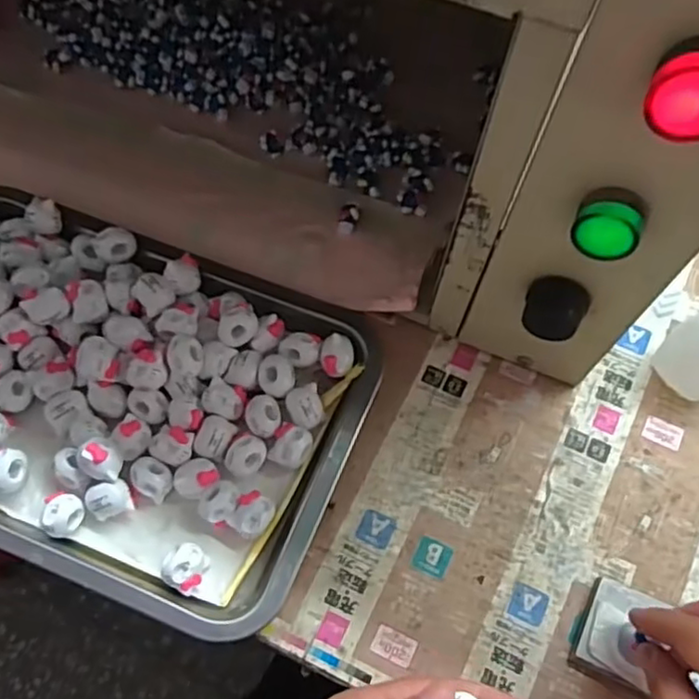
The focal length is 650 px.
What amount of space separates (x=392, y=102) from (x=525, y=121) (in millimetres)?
244

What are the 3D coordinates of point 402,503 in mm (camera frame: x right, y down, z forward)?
(31, 93, 376)

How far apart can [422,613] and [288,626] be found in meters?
0.075

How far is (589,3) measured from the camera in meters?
0.236

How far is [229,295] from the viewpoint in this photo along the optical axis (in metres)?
0.414

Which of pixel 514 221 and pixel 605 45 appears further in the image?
pixel 514 221

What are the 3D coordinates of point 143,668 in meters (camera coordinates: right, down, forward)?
(-0.325, 0.503, 0.936)

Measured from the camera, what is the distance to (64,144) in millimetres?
472

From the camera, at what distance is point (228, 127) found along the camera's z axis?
48.7 cm

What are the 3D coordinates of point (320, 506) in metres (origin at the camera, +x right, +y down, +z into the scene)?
(-0.017, 0.090, 0.355)

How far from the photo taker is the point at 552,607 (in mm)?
353

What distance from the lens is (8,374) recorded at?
388 mm

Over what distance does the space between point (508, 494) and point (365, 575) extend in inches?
3.90

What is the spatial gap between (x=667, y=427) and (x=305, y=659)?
0.861 ft

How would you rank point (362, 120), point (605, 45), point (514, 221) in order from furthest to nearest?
point (362, 120) → point (514, 221) → point (605, 45)

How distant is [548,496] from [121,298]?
0.930 ft

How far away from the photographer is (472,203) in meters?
0.328

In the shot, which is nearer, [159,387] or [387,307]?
[159,387]

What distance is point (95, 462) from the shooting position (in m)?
0.347

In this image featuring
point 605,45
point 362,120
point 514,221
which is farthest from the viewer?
point 362,120

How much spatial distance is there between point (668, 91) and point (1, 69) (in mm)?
475

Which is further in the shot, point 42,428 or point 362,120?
point 362,120

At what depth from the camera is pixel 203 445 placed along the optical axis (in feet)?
1.207
